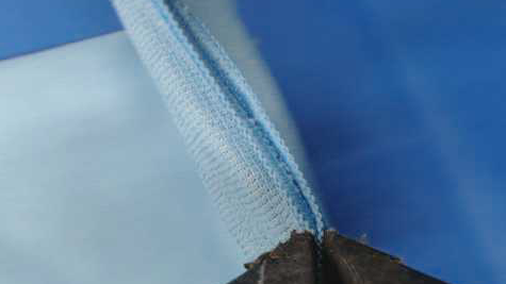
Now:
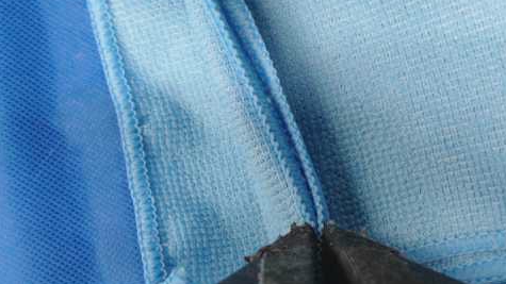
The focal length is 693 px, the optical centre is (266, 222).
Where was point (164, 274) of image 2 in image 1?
out of view
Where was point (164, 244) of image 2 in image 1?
out of view
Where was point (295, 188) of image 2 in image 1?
moved
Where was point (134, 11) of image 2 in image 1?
out of view
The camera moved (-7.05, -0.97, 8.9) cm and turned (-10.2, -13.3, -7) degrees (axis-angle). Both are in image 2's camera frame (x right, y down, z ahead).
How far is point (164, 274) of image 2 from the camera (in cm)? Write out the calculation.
Match in image 1: out of view, so can't triangulate
Estimated depth ≈ 18.0 cm
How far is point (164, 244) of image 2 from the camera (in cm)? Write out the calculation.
Match in image 1: out of view, so can't triangulate
Estimated depth ≈ 18.0 cm
